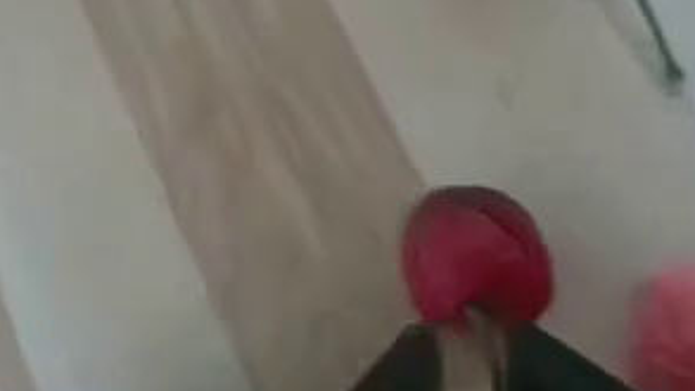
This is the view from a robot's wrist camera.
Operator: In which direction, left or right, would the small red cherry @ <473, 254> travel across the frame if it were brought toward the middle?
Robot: Left.
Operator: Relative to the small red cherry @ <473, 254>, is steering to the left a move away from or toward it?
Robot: Away from.
